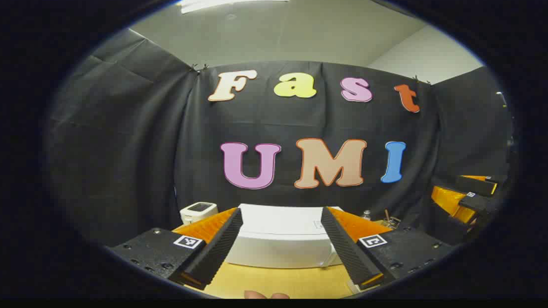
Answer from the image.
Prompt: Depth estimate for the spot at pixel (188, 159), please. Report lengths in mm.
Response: Roughly 701mm.

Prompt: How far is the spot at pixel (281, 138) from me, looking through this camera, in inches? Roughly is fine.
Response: 27in from the camera.

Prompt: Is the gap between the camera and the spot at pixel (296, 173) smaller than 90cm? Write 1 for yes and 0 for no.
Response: 1

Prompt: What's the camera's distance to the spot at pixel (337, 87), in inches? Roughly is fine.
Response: It's roughly 25in from the lens.

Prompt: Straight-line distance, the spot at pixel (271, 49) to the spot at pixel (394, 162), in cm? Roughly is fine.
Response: Roughly 140cm.

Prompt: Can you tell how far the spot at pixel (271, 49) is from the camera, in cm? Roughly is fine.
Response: Maybe 115cm.

